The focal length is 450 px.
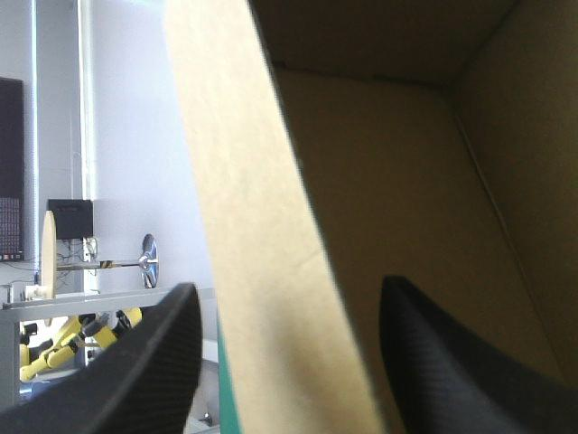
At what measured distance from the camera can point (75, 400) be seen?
6.7cm

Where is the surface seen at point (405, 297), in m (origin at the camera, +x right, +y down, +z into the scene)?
(0.027, 0.023, 0.102)

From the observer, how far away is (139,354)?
81 mm

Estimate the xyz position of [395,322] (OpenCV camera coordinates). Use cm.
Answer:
(2.5, 2.9, 10.3)

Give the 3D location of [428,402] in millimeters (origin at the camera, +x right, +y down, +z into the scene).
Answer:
(27, 39, 85)

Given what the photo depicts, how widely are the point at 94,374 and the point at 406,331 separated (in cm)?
6.1

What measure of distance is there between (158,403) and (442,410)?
51 mm

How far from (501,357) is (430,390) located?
0.014 m

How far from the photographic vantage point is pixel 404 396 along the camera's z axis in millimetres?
100

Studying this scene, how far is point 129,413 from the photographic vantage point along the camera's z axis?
0.069m

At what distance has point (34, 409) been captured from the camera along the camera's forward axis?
6.6cm

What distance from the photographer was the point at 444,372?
3.03 inches

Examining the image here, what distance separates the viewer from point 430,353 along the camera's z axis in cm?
8.4

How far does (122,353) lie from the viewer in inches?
3.22

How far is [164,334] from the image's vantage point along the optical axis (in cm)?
8.9
